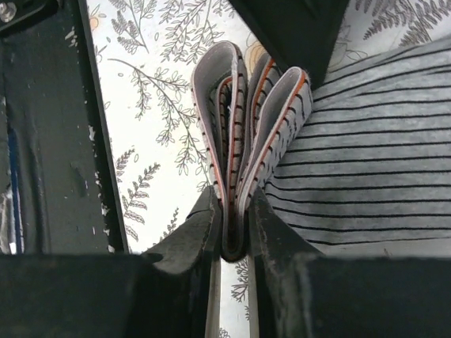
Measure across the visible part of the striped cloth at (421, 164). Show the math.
Real size ≈ 9.4 cm
Edge pixels: (414, 46), (426, 238)
Apparent size = sqrt((426 - 414)^2 + (238 - 46)^2) = 192 px
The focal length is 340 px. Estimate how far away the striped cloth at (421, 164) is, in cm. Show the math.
Distance = focal length * real size / apparent size = 340 * 9.4 / 192 = 16.6 cm
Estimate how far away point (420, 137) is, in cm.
16.2
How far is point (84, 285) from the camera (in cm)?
3.3
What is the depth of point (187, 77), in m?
0.204
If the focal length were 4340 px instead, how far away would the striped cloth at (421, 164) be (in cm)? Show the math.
Distance = focal length * real size / apparent size = 4340 * 9.4 / 192 = 212.5 cm
